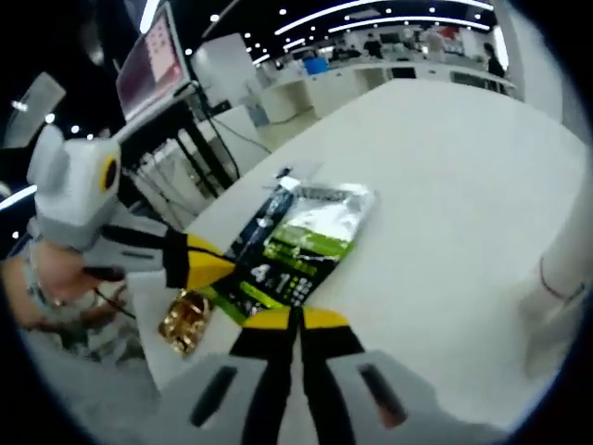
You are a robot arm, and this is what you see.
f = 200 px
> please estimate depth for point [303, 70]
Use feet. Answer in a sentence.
From where the picture was taken, point [303, 70] is about 7.6ft away.
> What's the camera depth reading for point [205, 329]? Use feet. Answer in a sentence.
Along the camera's viewing axis, point [205, 329] is 0.4ft out.
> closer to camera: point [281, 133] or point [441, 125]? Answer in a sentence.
Comparing how far point [281, 133] and point [441, 125] are from the camera, the nearer is point [441, 125].
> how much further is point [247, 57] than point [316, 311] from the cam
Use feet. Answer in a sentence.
The front-to-back separation from point [316, 311] back to point [247, 57] is 9.4ft.
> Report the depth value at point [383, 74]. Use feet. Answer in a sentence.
From the lens, point [383, 74] is about 7.1ft away.
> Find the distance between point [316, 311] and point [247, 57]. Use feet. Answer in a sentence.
The actual distance between point [316, 311] and point [247, 57] is close to 15.4ft.
